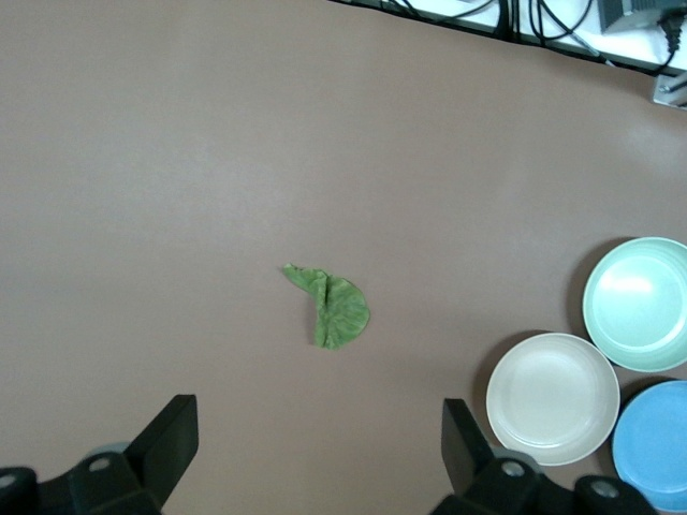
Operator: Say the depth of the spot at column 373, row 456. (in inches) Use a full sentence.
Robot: The estimated depth of the spot at column 373, row 456 from the camera is 24.8 inches.
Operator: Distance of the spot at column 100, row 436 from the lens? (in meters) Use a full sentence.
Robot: In this image, the depth of the spot at column 100, row 436 is roughly 0.622 meters.
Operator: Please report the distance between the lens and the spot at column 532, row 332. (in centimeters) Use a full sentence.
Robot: From the viewpoint of this photo, the spot at column 532, row 332 is 62.8 centimeters away.
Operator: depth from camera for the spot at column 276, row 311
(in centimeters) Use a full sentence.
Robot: The spot at column 276, row 311 sits 62.2 centimeters from the camera.
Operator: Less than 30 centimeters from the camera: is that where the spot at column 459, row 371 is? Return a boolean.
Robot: false
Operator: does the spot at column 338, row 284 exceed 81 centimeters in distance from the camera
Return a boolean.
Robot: false
